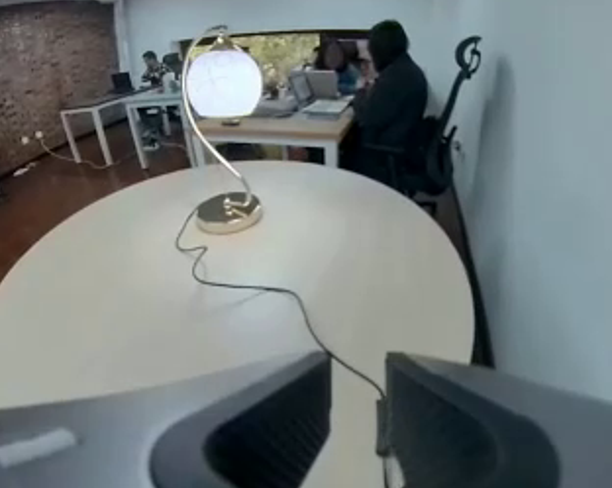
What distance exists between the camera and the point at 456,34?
224.9 cm

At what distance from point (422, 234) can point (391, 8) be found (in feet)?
11.823

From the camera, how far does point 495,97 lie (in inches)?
46.56

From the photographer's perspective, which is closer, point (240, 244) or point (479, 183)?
point (240, 244)

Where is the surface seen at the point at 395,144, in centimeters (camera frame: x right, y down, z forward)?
(42.6, -48.6, 134.0)

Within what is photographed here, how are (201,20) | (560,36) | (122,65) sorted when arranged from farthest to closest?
(122,65), (201,20), (560,36)

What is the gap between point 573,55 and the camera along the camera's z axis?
19.14 inches

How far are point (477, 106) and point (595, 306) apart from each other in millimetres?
1553

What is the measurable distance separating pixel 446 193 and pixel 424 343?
2171 millimetres

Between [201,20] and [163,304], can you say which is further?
[201,20]

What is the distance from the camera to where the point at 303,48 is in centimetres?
355.7

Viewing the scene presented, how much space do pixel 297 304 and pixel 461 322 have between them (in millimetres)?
251

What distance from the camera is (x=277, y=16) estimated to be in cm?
328.2

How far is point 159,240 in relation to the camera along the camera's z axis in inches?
24.70

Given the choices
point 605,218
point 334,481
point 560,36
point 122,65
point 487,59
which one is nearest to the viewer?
point 334,481

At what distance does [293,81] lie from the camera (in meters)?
1.553

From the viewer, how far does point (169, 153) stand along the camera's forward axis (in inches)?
132.18

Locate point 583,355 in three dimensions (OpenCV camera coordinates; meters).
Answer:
(0.561, 0.253, 0.443)

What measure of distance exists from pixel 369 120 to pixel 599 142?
1.015 m

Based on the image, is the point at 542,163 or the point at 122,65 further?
the point at 122,65

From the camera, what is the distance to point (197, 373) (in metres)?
0.377

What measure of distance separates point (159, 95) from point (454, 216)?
2.856 meters

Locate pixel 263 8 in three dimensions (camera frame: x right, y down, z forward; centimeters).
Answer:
(-66.8, -305.7, 326.3)
